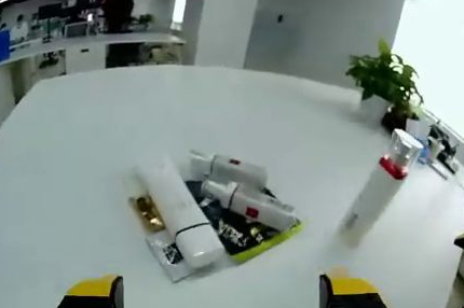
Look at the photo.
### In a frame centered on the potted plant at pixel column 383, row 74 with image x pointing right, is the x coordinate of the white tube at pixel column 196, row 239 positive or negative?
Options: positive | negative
negative

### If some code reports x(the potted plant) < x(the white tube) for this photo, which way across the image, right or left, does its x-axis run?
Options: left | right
left

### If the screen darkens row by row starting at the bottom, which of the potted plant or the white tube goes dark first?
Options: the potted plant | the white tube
the white tube

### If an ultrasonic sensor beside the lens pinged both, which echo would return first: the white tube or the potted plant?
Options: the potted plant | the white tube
the white tube

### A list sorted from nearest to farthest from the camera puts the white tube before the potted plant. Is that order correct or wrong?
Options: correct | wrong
correct

